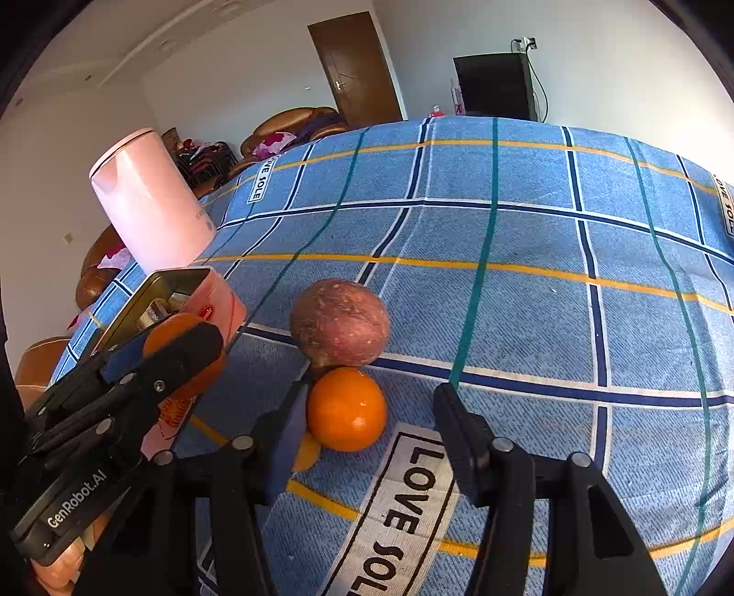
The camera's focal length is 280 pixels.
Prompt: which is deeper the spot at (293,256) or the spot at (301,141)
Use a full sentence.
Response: For the spot at (293,256) versus the spot at (301,141), the deeper object is the spot at (301,141).

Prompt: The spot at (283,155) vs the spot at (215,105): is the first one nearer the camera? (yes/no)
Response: Yes.

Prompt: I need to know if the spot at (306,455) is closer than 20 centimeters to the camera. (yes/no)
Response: Yes.

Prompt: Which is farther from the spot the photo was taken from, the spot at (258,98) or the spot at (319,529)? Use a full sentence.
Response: As for the spot at (258,98) and the spot at (319,529), the farther away is the spot at (258,98).

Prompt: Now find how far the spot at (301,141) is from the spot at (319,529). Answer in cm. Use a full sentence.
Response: The real-world distance between the spot at (319,529) and the spot at (301,141) is approximately 344.7 centimeters.

